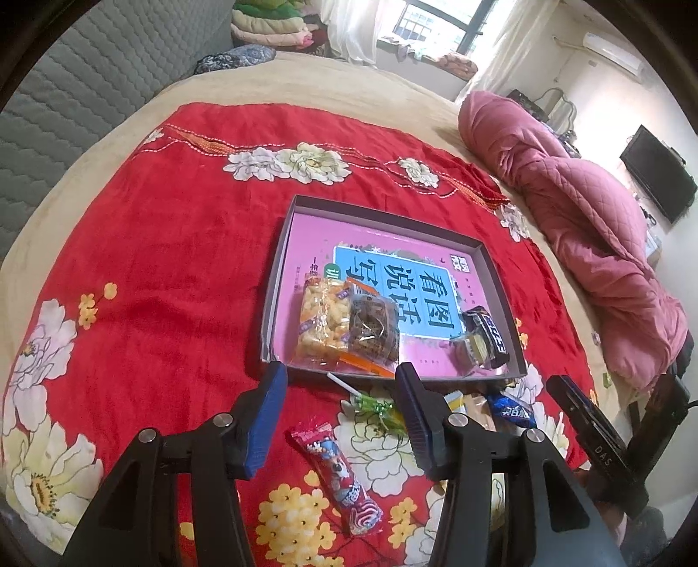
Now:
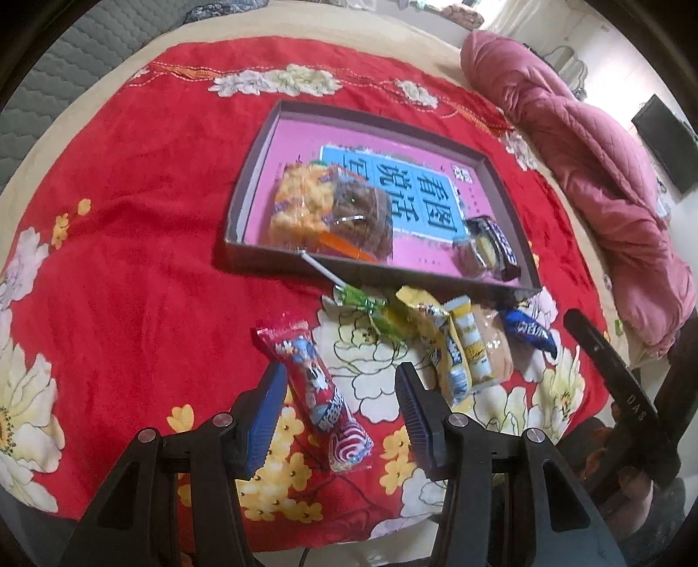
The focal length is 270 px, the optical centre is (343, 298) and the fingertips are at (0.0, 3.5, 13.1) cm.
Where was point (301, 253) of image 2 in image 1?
[326, 372]
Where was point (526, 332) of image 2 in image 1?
[510, 414]
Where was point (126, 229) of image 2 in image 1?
[157, 326]
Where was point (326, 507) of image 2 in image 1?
[346, 559]
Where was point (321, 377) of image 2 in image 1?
[344, 468]
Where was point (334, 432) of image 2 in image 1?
[354, 507]
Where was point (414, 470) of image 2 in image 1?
[415, 530]
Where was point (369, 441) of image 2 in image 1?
[380, 511]
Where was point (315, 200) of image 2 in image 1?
[334, 318]
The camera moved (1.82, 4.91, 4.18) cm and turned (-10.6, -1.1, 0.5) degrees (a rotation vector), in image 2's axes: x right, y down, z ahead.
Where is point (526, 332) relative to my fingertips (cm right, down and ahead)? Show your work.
In image 1: (510, 414)
Lens distortion: too large to triangulate
Estimated depth ≈ 20.3 cm
Right of the camera ≈ 16.6 cm
Down from the camera ≈ 3.1 cm
From the fingertips = (right, down, depth) - fingertips = (16.6, 3.1, 20.3) - (0.0, 3.5, 13.1) = (16.6, -0.4, 7.2) cm
Between the fingers? no
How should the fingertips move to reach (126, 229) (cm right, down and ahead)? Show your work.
In image 1: (157, 326)
Lens distortion: too large to triangulate
Estimated depth ≈ 17.0 cm
Right of the camera ≈ -18.7 cm
Down from the camera ≈ -6.0 cm
From the fingertips = (right, down, depth) - fingertips = (-18.7, -6.0, 17.0) - (0.0, 3.5, 13.1) = (-18.7, -9.5, 3.9) cm
Between the fingers? no
